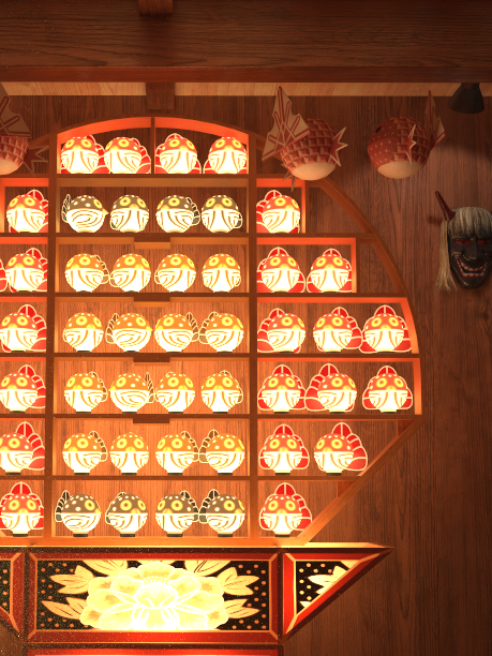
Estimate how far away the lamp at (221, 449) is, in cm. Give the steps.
Edge pixels: (203, 439), (240, 464)
True size: about 16.2 cm
Size in the image = sqrt((240 - 203)^2 + (464 - 439)^2) = 45 px
Focal length: about 950 px
Depth = focal length * true size / size in the image = 950 * 16.2 / 45 = 342.0 cm
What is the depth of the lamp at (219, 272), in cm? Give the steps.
Edge pixels: (201, 272), (240, 272)
True size: about 14.2 cm
Size in the image = 240 - 201 = 39 px
Depth = focal length * true size / size in the image = 950 * 14.2 / 39 = 345.9 cm
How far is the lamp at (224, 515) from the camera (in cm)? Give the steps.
Edge pixels: (203, 499), (240, 526)
True size: about 16.2 cm
Size in the image = sqrt((240 - 203)^2 + (526 - 499)^2) = 46 px
Depth = focal length * true size / size in the image = 950 * 16.2 / 46 = 334.6 cm
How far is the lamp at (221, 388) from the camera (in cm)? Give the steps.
Edge pixels: (205, 403), (237, 381)
True size: about 14.5 cm
Size in the image = sqrt((237 - 205)^2 + (403 - 381)^2) = 39 px
Depth = focal length * true size / size in the image = 950 * 14.5 / 39 = 353.2 cm
